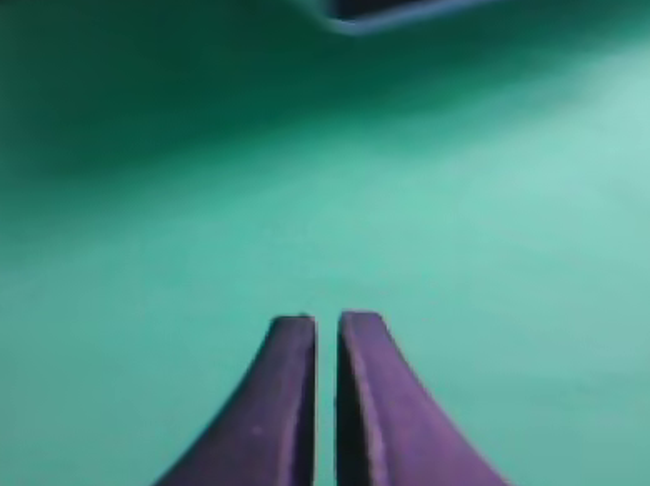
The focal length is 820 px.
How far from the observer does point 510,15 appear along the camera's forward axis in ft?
2.060

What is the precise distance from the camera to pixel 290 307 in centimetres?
40.0

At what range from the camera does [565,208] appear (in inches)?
17.54

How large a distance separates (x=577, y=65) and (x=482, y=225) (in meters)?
0.191

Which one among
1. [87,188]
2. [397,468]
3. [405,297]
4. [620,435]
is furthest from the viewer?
[87,188]

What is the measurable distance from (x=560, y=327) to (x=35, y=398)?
23.5 centimetres

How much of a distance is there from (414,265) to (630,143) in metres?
0.168

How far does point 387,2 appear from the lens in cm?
61.9

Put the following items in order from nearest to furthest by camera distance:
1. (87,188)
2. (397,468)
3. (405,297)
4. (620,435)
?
(397,468)
(620,435)
(405,297)
(87,188)

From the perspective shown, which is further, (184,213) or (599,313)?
(184,213)

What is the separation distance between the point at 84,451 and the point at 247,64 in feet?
1.069

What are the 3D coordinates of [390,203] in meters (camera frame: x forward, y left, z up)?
(0.457, -0.037, 0.022)

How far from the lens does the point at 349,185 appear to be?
1.544 ft

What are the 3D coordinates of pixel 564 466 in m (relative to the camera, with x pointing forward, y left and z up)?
(0.328, -0.092, -0.085)

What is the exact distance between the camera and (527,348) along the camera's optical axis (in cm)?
37.3

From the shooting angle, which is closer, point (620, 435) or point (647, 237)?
point (620, 435)

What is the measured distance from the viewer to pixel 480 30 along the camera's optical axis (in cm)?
61.1

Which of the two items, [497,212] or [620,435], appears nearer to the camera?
[620,435]

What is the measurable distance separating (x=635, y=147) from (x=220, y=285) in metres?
0.259

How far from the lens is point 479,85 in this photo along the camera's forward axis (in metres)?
0.548

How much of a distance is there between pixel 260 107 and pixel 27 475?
0.283 meters

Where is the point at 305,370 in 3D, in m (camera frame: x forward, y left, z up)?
(0.100, 0.002, -0.015)

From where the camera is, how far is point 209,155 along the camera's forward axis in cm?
49.9
